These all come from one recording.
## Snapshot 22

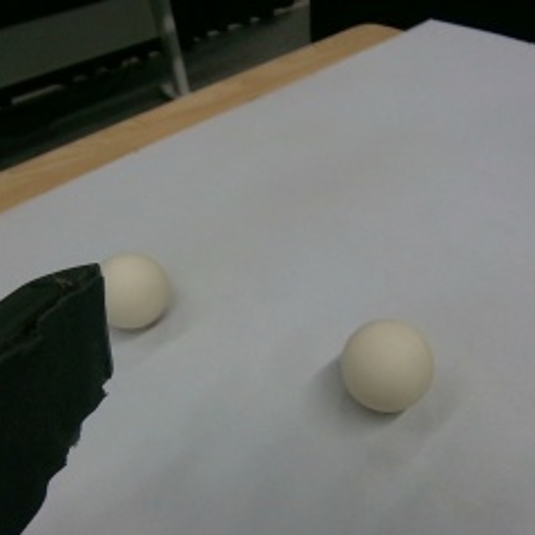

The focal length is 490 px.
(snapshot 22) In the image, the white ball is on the right.
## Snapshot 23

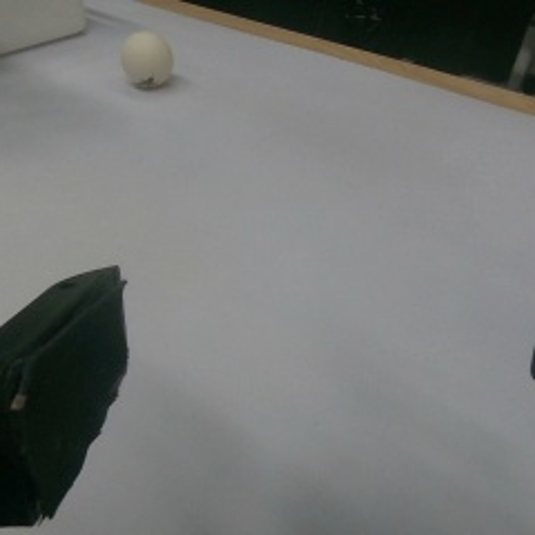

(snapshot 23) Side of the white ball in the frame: left.
